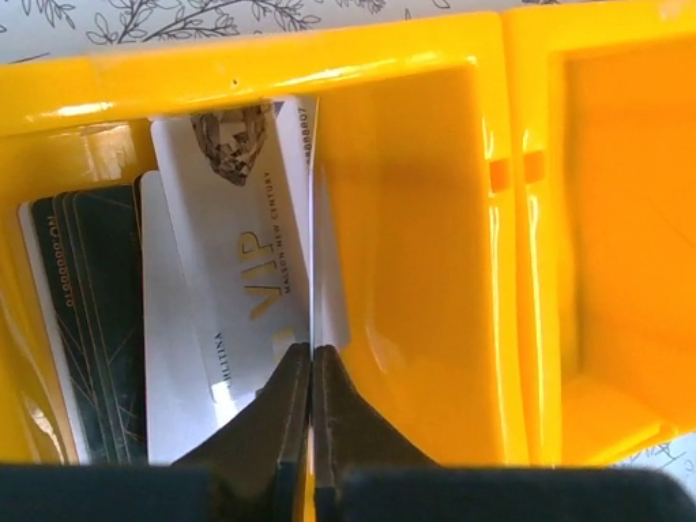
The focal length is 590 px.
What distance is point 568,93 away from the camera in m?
0.242

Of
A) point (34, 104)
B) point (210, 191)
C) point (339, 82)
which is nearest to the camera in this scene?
point (34, 104)

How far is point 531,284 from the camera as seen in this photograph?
5.54 inches

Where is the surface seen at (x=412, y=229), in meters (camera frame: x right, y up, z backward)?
(0.017, 0.008, -0.158)

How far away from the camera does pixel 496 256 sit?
0.136m

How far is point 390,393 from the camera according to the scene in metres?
0.190

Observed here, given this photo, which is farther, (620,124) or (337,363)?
(620,124)

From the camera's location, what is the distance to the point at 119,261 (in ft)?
0.516

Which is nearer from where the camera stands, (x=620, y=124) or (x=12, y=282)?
(x=12, y=282)

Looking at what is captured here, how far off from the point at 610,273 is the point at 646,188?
0.041m

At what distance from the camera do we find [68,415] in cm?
15.7

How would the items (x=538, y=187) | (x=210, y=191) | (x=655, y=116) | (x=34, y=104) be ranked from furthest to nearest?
(x=655, y=116) > (x=210, y=191) > (x=538, y=187) > (x=34, y=104)

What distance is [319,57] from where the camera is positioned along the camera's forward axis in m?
0.106

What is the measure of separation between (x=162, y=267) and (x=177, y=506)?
0.139 meters

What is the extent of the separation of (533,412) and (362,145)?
0.279 feet

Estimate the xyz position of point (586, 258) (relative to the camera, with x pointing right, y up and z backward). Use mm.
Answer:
(104, 1, -260)

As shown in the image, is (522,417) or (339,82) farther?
(522,417)

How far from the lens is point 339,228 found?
0.194m

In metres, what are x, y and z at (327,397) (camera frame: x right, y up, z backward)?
(-0.004, -0.024, -0.102)

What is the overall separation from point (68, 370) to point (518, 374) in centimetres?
11.9

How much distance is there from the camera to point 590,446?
231mm
